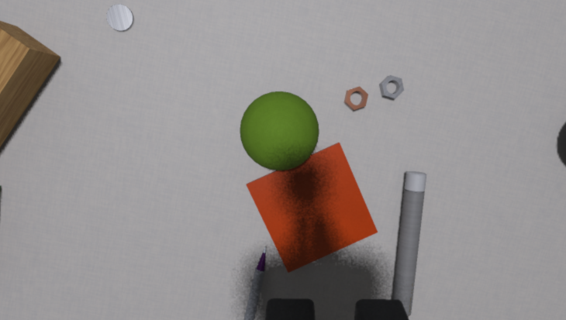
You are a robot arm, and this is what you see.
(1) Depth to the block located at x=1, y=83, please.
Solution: 26.4 centimeters
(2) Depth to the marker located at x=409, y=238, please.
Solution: 30.9 centimeters
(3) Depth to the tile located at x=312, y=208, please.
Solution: 31.4 centimeters
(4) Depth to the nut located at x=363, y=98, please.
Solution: 30.3 centimeters
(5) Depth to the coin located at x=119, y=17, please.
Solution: 29.5 centimeters
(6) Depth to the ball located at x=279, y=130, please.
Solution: 25.4 centimeters
